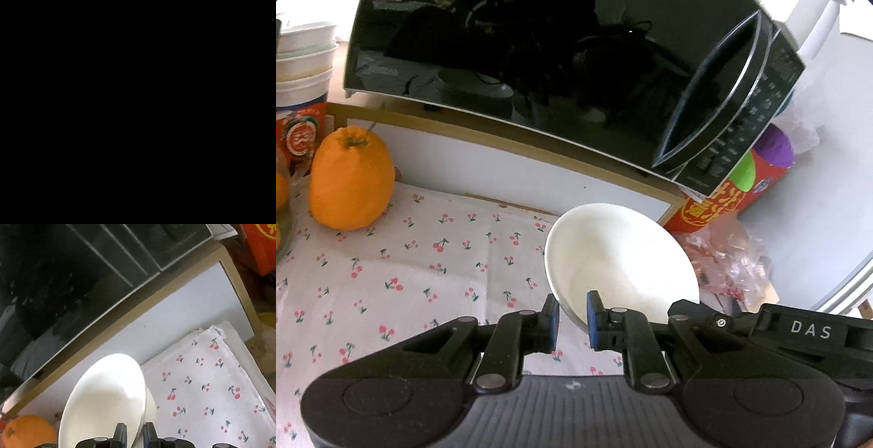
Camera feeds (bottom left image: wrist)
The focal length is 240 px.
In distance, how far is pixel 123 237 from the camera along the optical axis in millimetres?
252

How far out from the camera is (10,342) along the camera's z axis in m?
0.30

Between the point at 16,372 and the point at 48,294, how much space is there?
0.463ft

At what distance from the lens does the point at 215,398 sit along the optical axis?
271 mm

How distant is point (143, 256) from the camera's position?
0.27 meters

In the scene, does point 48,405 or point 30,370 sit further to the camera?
point 48,405

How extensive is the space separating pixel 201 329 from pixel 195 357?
2.14 inches

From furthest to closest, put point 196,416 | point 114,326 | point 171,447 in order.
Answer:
point 114,326 → point 196,416 → point 171,447

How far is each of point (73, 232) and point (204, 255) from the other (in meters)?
0.19

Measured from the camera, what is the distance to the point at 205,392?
0.942 ft

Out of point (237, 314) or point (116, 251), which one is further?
point (237, 314)

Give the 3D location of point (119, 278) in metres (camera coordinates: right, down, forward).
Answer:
(-0.022, -0.069, 0.281)

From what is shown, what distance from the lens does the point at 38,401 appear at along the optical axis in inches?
17.06

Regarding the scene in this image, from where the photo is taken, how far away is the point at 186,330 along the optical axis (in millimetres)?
389

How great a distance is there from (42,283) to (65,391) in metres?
0.23

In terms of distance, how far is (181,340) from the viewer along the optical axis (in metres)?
0.38

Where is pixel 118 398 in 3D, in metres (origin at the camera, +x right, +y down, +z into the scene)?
(-0.016, 0.050, 0.190)

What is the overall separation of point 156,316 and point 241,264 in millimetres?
339

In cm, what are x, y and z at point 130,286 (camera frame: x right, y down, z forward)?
(-0.8, -6.0, 28.8)

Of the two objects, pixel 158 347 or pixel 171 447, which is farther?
pixel 158 347

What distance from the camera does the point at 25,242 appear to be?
241 mm

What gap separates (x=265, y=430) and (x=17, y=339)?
12.76 inches

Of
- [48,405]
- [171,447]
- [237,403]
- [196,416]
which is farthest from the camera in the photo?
[48,405]
